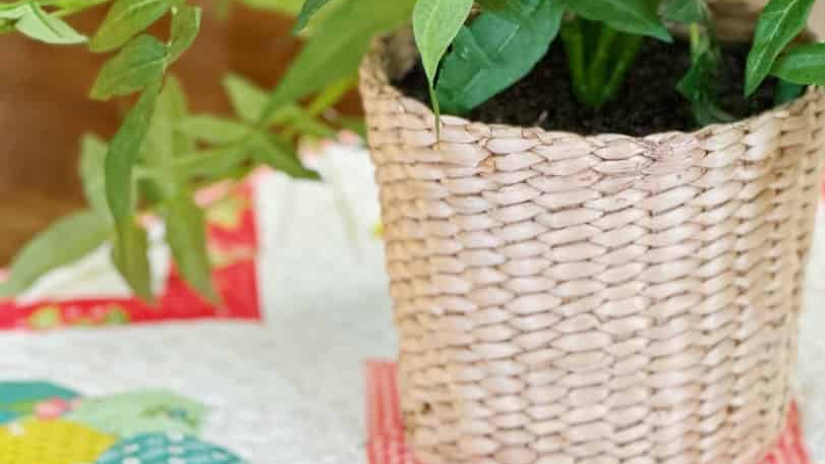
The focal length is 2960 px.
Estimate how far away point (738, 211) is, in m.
1.035
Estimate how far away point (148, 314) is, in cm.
126.3
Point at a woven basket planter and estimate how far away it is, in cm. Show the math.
Pixel: (593, 296)
Edge pixels: (388, 256), (794, 332)
Apparent size = sqrt((794 - 388)^2 + (332 - 256)^2) = 413 px
Actual size: about 14.7 cm
Depth = focal length * actual size / apparent size = 2960 * 14.7 / 413 = 105.4 cm
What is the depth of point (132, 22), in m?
0.999
